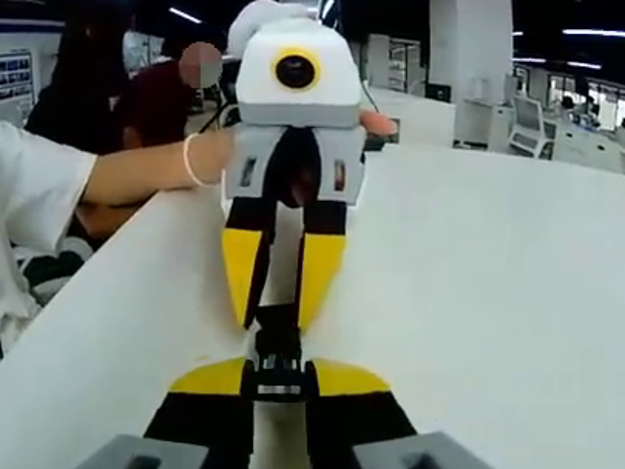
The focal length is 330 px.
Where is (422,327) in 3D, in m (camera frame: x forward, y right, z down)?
(0.166, 0.060, 0.051)

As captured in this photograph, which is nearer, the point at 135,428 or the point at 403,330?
the point at 135,428

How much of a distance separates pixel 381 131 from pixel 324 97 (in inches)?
2.57

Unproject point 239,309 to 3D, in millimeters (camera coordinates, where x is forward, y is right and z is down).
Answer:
(160, -36, 38)

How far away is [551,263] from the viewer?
22.0 cm

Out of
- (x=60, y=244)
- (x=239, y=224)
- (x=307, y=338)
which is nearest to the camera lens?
(x=307, y=338)

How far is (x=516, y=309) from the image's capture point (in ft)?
0.570

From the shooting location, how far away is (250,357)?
146 millimetres

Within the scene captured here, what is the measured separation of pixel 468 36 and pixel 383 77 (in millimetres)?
1726

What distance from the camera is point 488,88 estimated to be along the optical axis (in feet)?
11.652

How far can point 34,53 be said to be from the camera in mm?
3222

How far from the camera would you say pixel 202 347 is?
5.84 inches

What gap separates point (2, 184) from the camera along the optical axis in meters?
0.270

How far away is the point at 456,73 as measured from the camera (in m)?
3.935

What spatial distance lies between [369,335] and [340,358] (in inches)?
0.87

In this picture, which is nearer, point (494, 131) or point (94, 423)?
point (94, 423)

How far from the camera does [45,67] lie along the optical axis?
3570 mm

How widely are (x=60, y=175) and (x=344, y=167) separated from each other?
37.7 cm

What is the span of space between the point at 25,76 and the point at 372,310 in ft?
20.094

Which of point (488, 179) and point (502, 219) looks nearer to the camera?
point (502, 219)

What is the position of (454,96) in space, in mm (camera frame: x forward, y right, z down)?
(4086, 2089, -1949)

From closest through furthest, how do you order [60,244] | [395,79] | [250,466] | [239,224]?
[250,466], [239,224], [60,244], [395,79]

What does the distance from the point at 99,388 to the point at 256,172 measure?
0.153 meters
